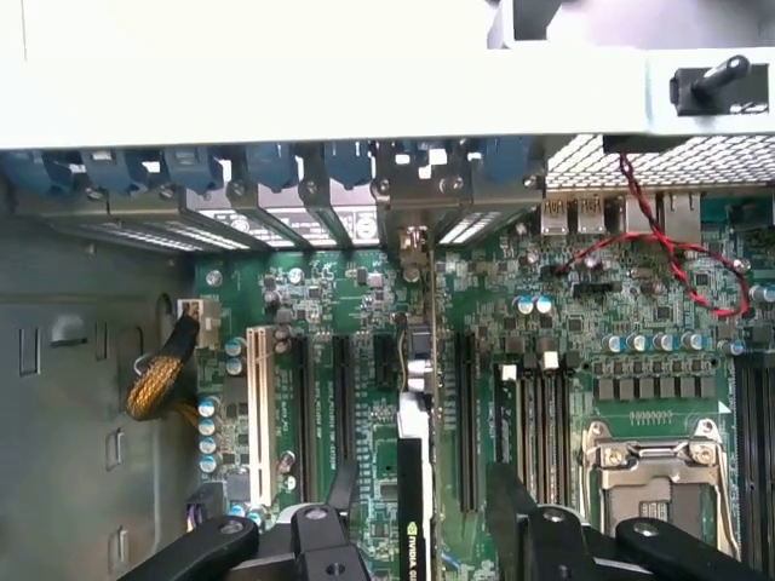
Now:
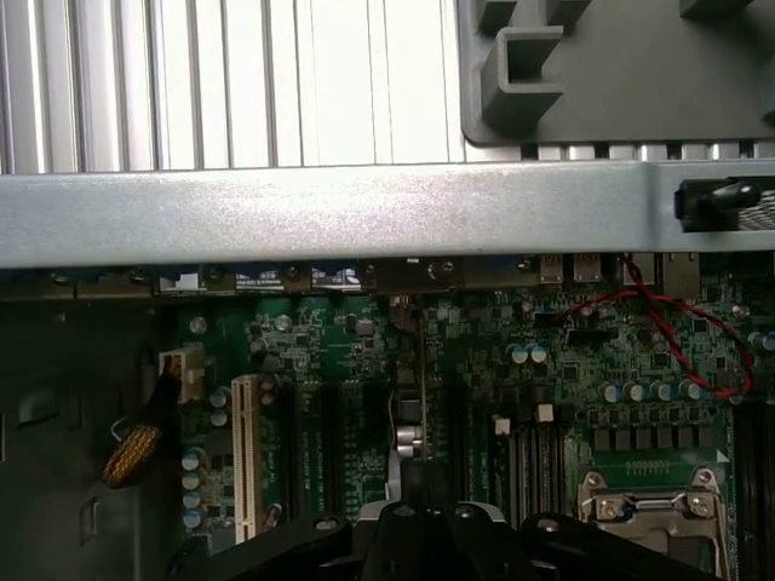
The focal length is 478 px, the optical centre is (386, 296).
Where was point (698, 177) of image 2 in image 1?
[691, 65]
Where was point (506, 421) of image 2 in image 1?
[513, 368]
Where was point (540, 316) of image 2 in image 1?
[545, 269]
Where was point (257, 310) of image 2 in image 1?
[270, 264]
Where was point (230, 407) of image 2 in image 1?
[245, 355]
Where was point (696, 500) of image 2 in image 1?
[698, 449]
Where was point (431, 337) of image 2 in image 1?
[439, 289]
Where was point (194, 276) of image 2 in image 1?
[219, 193]
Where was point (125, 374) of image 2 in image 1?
[145, 318]
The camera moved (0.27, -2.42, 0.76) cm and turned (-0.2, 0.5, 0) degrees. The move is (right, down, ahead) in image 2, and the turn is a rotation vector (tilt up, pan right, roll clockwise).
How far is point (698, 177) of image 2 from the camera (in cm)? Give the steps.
Same point in image 1: (691, 65)
Lens distortion: small
Without the rotation = (691, 65) rotated by (0.2, -0.5, 0) degrees = (686, 64)
Disparity in y = 64 − 177 = -113 px
Pixels from centre = 64 − 296 = -232 px
Depth = (focal length × move down − pixels from centre × move ahead) / disparity = (478 × (-2.42) − (-232) × 0.76) / (-113) = (-1156.76 − (-176.32)) / (-113) = -980.44 / (-113) = 8.7 cm
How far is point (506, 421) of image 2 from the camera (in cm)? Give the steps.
Same point in image 1: (513, 368)
Lens distortion: small
Without the rotation = (513, 368) rotated by (0.2, -0.5, 0) degrees = (508, 366)
Disparity in y = 366 − 421 = -55 px
Pixels from centre = 366 − 296 = 70 px
Depth = (focal length × move down − pixels from centre × move ahead) / disparity = (478 × (-2.42) − 70 × 0.76) / (-55) = (-1156.76 − 53.2) / (-55) = -1209.96 / (-55) = 22.0 cm
